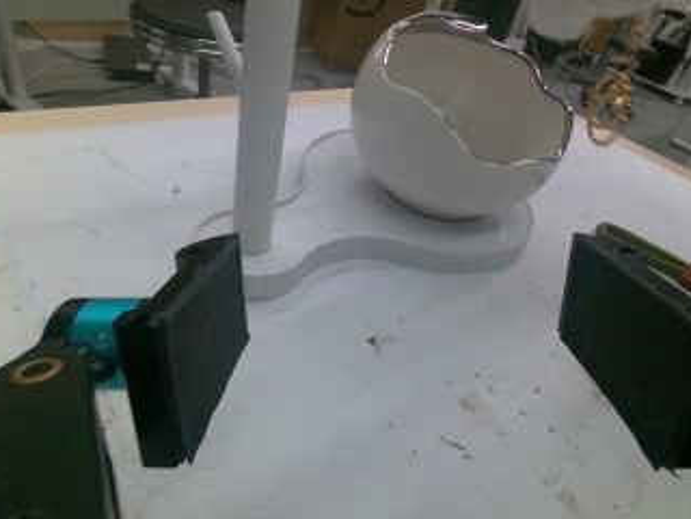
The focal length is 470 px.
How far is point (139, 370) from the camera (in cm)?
7.1
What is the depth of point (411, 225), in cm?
28.9
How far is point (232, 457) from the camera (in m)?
0.167
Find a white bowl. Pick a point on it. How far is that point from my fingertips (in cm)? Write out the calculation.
Where the fingertips would meet: at (402, 290), depth: about 11.4 cm
White bowl: at (502, 137), depth: about 33.0 cm
Ahead = object depth - fingertip depth = 33.0 - 11.4 = 21.6 cm
Right of the fingertips: about 8.8 cm
Down from the fingertips: about -9.4 cm
Distance = sqrt(ahead^2 + right^2 + down^2) = sqrt(21.6^2 + 8.8^2 + (-9.4)^2) = 25.1 cm
